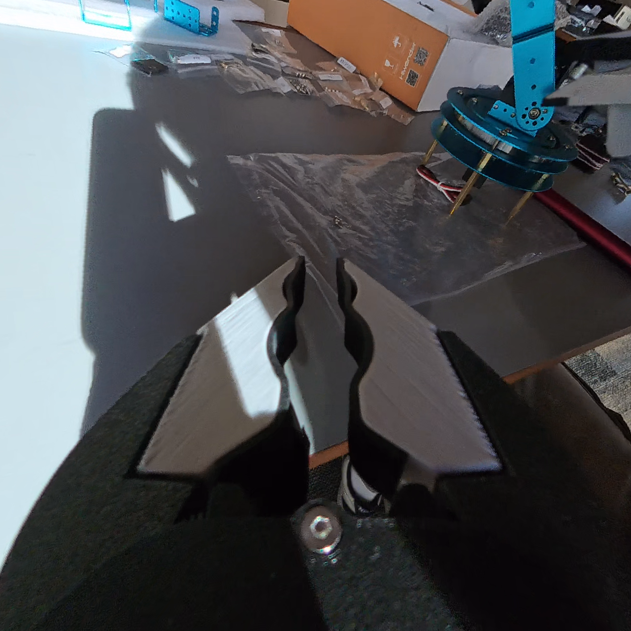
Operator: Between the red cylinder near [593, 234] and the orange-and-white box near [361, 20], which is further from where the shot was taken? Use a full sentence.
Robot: Comparing the orange-and-white box near [361, 20] with the red cylinder near [593, 234], the object at greater depth is the orange-and-white box.
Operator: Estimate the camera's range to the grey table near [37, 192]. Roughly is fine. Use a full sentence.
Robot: The z-distance from the camera to the grey table near [37, 192] is 21 cm.
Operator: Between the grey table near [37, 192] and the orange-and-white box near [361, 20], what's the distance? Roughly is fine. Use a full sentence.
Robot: As the crow flies, the grey table near [37, 192] to the orange-and-white box near [361, 20] is 46 cm.
